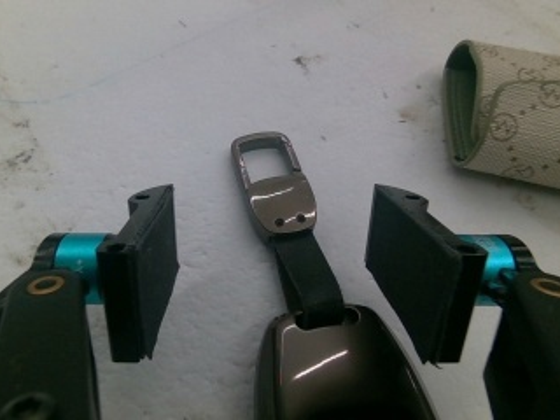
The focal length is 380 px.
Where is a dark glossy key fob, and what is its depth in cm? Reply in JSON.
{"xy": [336, 371], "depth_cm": 7.9}
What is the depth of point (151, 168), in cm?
13.3
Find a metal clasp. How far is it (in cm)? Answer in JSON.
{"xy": [279, 195], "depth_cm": 12.3}
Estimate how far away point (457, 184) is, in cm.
13.6
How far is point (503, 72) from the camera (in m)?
0.13
